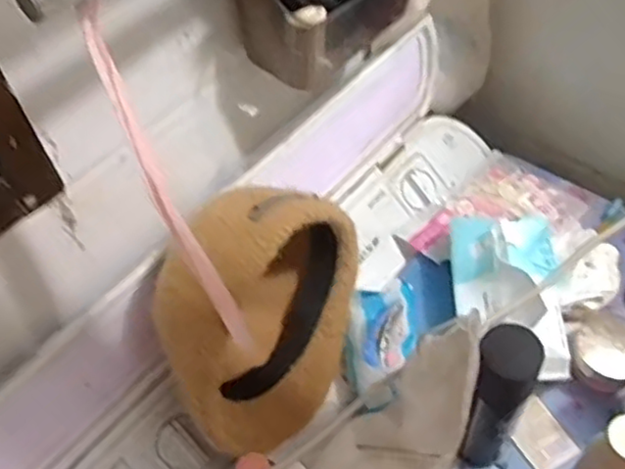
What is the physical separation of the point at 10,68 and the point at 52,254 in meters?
0.17

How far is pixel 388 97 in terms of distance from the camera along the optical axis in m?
0.82

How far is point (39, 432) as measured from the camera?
0.61 meters

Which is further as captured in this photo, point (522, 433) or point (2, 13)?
point (522, 433)

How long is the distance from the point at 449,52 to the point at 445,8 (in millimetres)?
57

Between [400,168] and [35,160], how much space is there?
0.45 m

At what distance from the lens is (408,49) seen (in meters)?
0.84

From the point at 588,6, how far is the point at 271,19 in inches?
16.92

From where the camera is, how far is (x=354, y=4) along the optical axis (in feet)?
1.88

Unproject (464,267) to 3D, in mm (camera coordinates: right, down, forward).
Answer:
(161, 36, 711)

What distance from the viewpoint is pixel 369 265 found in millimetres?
813

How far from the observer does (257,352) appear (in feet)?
2.31

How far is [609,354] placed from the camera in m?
0.70

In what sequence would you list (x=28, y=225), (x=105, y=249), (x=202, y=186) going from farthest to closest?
(x=202, y=186) > (x=105, y=249) > (x=28, y=225)

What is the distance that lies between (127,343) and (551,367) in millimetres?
407

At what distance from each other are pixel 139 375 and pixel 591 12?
63.9 centimetres

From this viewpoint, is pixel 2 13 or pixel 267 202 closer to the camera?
pixel 2 13

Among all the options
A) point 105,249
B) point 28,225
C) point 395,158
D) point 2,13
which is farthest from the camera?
point 395,158

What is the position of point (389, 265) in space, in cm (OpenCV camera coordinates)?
(9.4, 3.9, 82.1)

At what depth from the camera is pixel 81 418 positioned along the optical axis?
2.070 feet

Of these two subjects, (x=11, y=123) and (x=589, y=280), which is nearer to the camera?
(x=11, y=123)

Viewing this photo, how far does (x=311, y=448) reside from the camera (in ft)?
2.01

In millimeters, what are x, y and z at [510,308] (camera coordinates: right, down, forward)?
(195, 73, 657)
